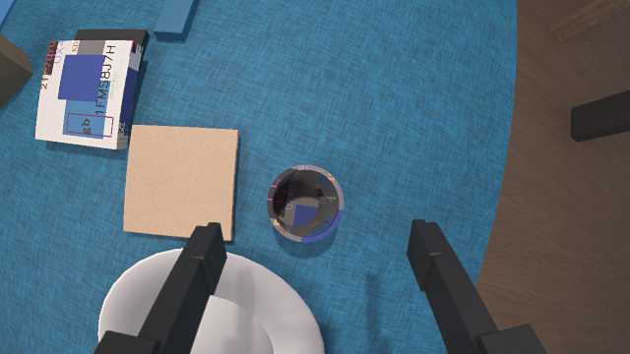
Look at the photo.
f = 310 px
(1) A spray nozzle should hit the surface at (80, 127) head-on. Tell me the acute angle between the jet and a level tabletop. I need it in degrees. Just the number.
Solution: 78
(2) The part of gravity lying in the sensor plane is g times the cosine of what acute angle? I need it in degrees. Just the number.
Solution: 78
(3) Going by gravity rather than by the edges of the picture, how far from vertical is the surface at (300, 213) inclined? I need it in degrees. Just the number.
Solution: 90
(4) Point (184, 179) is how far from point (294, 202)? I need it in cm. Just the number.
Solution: 11.7
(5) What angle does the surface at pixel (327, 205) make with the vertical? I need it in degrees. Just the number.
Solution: 4
